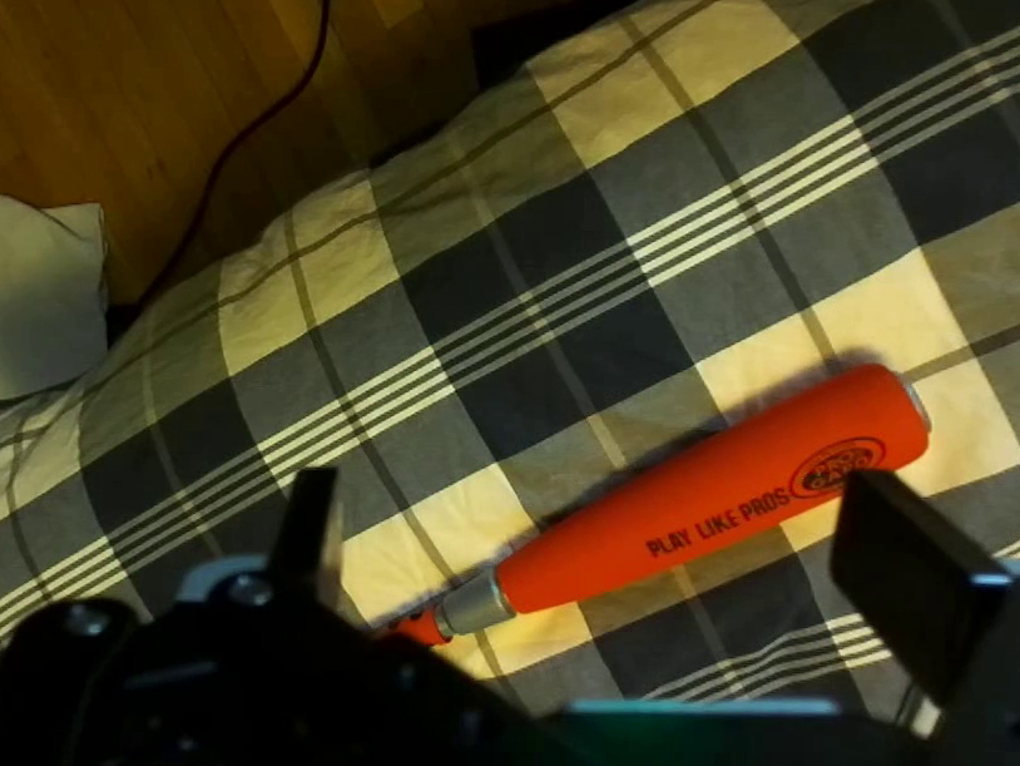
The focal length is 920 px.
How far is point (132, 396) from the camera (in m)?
0.78
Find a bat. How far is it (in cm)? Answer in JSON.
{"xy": [706, 502], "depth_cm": 60.4}
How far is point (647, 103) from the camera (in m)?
0.65
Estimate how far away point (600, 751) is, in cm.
8.3
